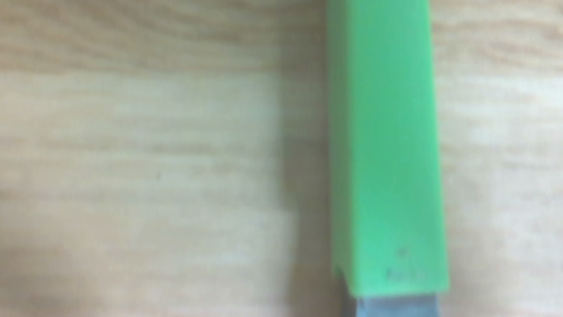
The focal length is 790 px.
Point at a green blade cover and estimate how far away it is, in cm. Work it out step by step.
Pixel: (389, 232)
Endpoints: (329, 51), (430, 44)
Apparent size = √((430 − 329)² + (51 − 44)²) = 101 px
True size ≈ 2.0 cm
Distance from the camera = focal length × true size / apparent size = 790 × 2.0 / 101 = 15.6 cm
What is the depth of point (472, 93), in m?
0.171
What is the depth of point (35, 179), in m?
0.169
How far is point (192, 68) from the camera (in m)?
0.170
